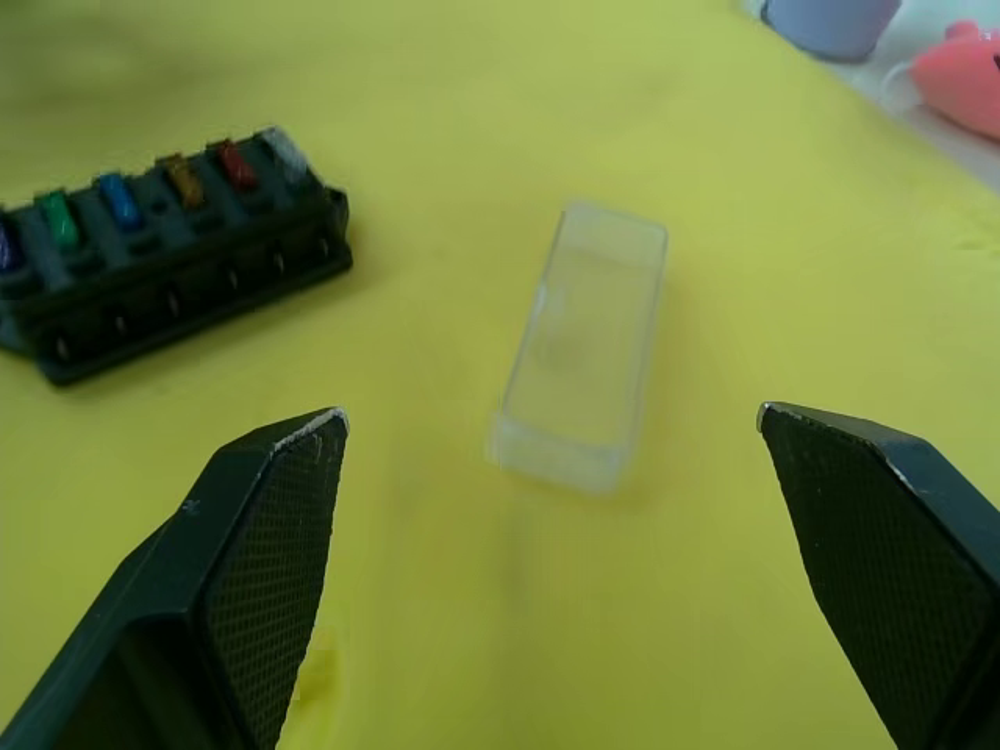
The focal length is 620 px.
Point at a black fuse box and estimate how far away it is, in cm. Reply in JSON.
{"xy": [119, 266], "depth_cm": 16.9}
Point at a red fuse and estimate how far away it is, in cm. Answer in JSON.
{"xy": [241, 172], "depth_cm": 18.9}
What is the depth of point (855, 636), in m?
0.076
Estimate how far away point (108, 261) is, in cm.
17.0
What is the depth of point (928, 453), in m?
0.072
